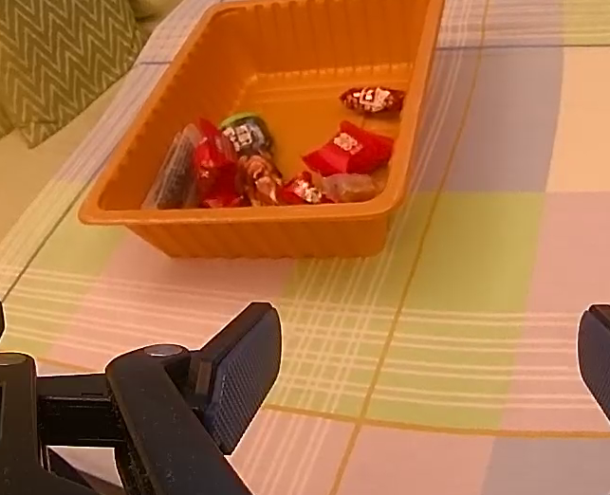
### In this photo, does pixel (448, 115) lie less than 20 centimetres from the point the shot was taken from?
No.

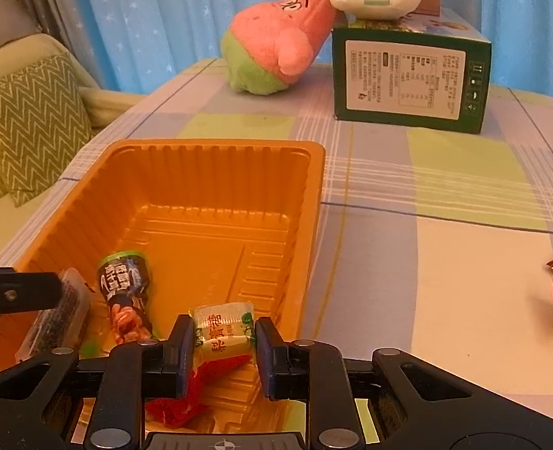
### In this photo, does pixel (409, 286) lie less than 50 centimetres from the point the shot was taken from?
Yes.

